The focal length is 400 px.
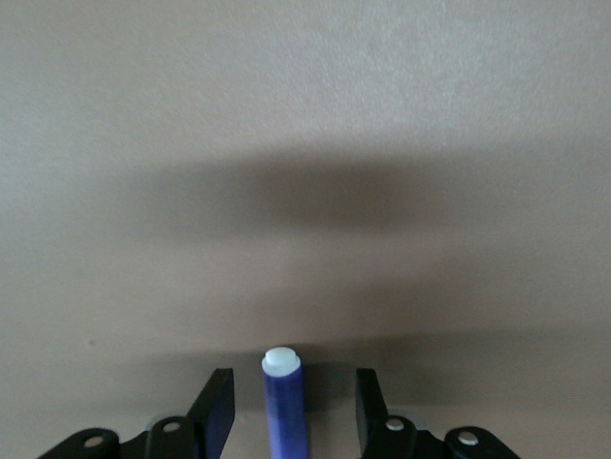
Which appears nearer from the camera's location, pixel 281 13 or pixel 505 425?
pixel 281 13

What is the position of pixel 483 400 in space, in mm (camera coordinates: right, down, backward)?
(70, 67, -153)

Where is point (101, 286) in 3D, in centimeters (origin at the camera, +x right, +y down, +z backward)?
(-8.3, 2.3, -16.5)

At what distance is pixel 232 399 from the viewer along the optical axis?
161 millimetres

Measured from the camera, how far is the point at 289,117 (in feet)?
0.451

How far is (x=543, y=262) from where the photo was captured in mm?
137

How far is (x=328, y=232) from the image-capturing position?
0.145 m

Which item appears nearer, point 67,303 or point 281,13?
point 281,13

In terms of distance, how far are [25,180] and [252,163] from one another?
0.299 ft

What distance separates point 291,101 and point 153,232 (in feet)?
0.237

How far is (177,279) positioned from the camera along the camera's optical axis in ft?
0.521

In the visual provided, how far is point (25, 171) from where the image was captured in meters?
0.157

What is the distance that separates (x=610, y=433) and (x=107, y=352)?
0.207 m

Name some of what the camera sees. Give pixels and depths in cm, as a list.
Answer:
- pen [285, 421]: 15.8 cm

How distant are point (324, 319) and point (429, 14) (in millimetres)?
110

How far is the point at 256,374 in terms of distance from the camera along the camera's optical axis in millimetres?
165

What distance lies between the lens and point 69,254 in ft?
0.535
